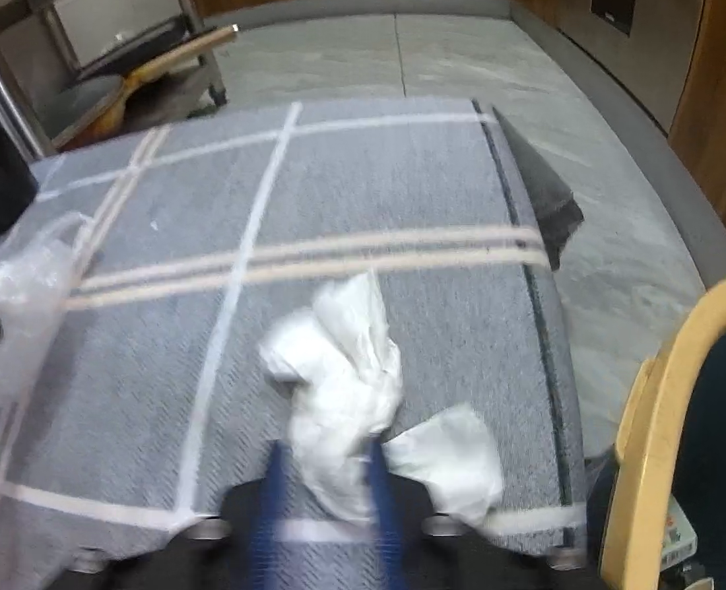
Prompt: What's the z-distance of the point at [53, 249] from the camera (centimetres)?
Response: Maybe 16.1 centimetres.

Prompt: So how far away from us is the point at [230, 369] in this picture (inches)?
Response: About 6.1 inches from the camera.

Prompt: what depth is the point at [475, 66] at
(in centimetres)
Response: That's 88.1 centimetres.

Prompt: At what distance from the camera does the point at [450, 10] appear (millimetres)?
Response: About 1227 millimetres from the camera.

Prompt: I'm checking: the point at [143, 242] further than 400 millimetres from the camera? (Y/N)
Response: N

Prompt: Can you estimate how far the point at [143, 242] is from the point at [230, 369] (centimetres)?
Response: Somewhere around 11.4 centimetres.

